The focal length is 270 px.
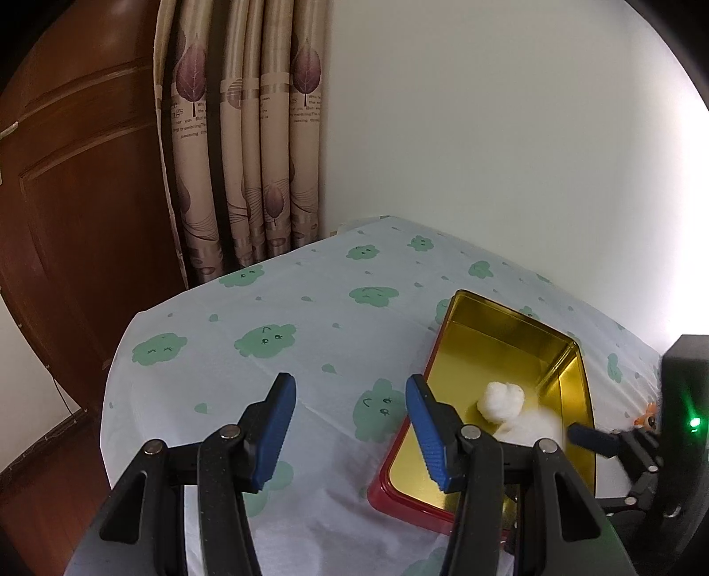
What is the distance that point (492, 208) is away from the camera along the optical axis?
1.510ft

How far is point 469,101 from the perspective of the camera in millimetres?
376

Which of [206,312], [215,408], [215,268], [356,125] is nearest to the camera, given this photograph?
[215,408]

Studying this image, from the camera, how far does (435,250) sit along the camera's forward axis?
0.48 meters

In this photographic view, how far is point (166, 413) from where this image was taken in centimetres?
18.4

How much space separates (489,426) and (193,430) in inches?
10.12

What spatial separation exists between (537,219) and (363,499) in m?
0.52

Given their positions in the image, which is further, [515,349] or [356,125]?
[356,125]

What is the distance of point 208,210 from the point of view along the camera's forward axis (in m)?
0.55

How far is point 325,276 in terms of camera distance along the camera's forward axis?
1.247 feet

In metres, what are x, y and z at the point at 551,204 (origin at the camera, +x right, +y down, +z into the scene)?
(0.372, -0.188, 0.373)

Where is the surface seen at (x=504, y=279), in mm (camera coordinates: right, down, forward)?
(276, -48, 428)

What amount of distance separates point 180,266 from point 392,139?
57.6 centimetres

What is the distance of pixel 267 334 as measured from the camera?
276 mm

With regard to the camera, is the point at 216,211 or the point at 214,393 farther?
the point at 216,211

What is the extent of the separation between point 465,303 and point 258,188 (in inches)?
22.74

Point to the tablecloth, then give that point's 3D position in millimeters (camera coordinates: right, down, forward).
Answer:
(275, 337), at (-77, 32, 275)

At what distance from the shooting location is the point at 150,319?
0.890ft
